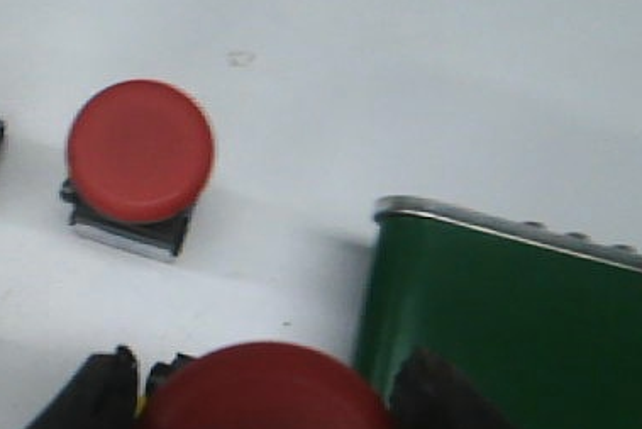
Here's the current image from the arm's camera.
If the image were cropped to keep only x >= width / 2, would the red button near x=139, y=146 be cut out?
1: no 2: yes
2: yes
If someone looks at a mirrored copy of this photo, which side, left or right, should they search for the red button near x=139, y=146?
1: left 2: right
2: right
